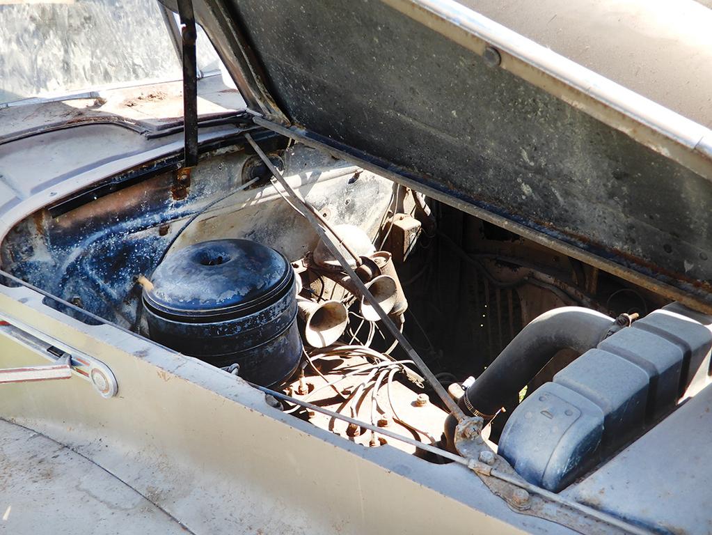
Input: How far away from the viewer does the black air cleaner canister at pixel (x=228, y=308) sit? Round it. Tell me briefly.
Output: Roughly 190 cm from the viewpoint.
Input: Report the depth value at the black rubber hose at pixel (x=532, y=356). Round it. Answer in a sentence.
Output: The depth is 171 cm.
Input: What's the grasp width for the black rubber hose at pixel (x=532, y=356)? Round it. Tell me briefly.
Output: Looks like 7 cm.
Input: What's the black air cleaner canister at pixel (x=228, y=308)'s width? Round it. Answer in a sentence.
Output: It measures about 24 cm.
